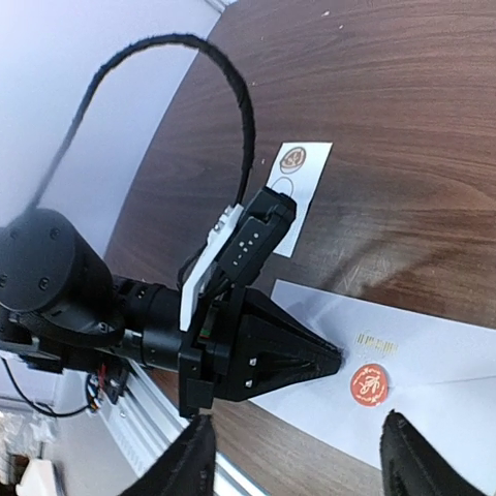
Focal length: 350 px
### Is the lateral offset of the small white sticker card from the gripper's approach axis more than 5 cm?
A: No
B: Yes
A

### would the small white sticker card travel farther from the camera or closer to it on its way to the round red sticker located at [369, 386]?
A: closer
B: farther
A

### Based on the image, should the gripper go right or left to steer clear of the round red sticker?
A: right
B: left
B

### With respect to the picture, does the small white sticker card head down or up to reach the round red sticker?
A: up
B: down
B

